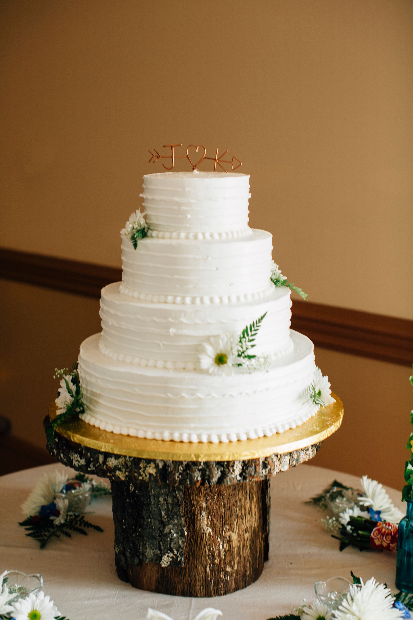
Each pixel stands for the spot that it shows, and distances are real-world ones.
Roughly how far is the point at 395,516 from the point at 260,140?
196cm

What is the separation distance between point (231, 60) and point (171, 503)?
7.80 ft

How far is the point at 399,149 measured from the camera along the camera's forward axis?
2.83m

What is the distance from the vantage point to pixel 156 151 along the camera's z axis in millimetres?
1951

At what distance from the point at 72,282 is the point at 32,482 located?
1.77 metres

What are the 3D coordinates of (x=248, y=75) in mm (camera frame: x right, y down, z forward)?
(222, -1237, 3271)

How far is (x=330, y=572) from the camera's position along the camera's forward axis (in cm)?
221

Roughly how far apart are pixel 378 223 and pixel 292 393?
128 cm

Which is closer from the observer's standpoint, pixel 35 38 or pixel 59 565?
pixel 59 565

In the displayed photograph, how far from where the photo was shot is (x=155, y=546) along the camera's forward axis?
6.77 feet

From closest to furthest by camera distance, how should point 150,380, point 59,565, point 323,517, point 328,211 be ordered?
point 150,380, point 59,565, point 323,517, point 328,211

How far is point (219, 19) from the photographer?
3.34 metres

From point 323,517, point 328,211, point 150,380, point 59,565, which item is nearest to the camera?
point 150,380

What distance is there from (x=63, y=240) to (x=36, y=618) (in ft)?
9.85

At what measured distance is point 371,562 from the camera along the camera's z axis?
7.44 feet

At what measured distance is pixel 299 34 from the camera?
304cm

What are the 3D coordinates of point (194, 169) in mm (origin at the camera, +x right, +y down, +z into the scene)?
(-41, -475, 2100)

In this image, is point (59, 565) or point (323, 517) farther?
point (323, 517)

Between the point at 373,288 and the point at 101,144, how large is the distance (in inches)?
81.1

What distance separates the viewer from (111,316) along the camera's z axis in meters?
2.03

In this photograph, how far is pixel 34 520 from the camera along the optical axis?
2518mm

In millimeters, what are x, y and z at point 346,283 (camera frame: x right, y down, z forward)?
(704, -134, 3109)

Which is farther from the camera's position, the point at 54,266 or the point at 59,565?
the point at 54,266
